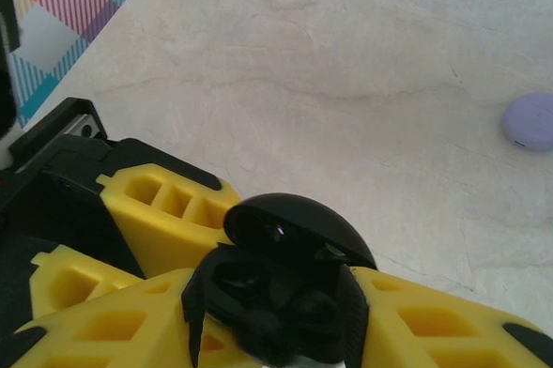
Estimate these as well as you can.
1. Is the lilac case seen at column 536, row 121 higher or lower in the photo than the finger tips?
Higher.
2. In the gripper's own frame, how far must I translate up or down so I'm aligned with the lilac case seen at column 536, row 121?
Down by 4.3 centimeters.
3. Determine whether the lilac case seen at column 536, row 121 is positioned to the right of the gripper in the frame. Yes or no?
Yes.
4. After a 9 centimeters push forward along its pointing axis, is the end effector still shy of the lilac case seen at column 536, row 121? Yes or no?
Yes.
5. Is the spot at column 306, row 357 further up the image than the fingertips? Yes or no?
No.
